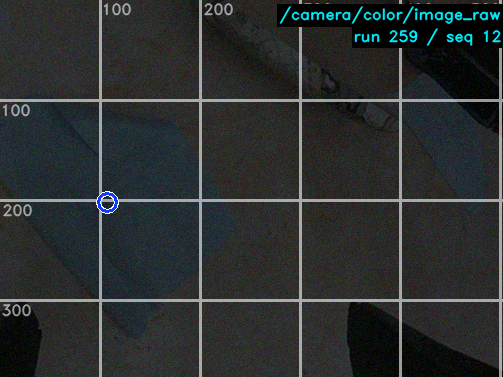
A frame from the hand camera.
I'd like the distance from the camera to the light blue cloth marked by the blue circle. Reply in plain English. Somewhere near 30.3 cm.
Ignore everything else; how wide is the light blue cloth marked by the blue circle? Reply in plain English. Around 13.2 cm, I'd say.
